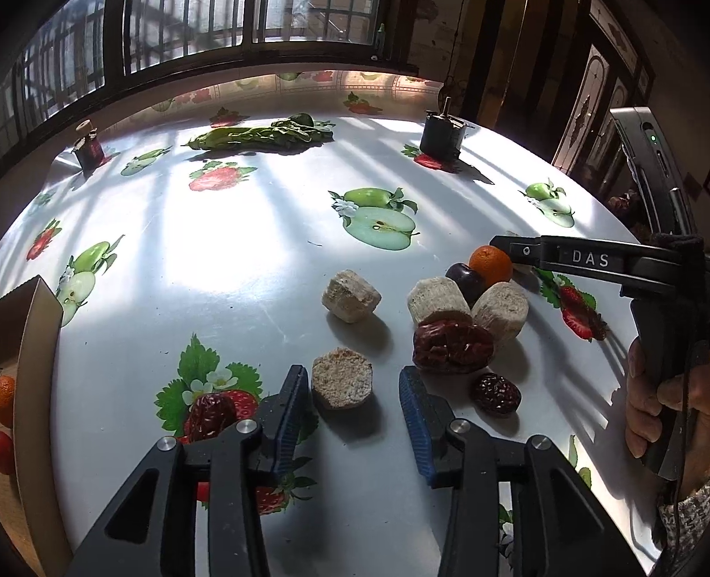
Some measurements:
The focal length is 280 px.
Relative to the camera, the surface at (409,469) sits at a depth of 10.0 cm.
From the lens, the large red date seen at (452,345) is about 11.9 cm away.
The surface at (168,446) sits 6.0 cm from the camera.
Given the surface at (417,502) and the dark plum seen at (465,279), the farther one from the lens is the dark plum seen at (465,279).
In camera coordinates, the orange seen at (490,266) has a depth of 16.7 cm.
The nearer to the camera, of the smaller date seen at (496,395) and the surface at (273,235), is the smaller date seen at (496,395).
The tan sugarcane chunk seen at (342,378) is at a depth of 11.6 cm.
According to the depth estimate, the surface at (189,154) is 29.4 cm from the camera.
